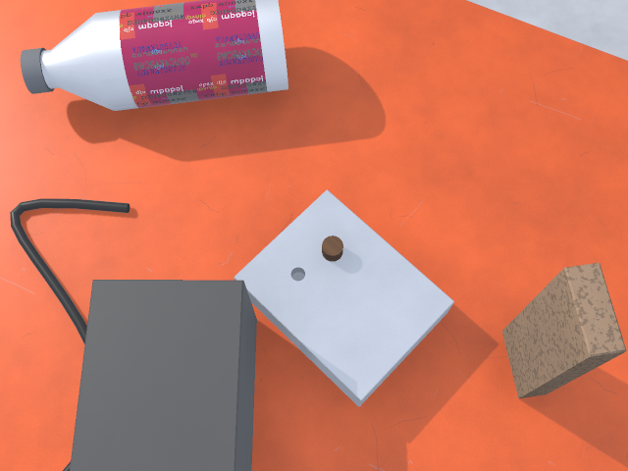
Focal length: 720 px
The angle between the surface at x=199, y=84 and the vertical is 13 deg.
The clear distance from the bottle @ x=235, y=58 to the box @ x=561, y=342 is 8.6in.
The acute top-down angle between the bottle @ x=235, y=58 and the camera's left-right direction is 8 deg.
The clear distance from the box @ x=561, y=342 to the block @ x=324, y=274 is 1.4in.
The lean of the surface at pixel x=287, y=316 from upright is 90 deg.
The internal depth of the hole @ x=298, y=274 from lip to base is 0.4in.
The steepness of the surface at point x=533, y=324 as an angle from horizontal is 90 deg.
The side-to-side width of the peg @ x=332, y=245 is 0.5in.
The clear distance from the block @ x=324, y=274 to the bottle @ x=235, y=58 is 3.3in.
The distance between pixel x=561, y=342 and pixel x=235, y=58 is 10.7in.
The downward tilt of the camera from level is 69 deg.
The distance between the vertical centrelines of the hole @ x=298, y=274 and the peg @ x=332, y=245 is 1.0in.
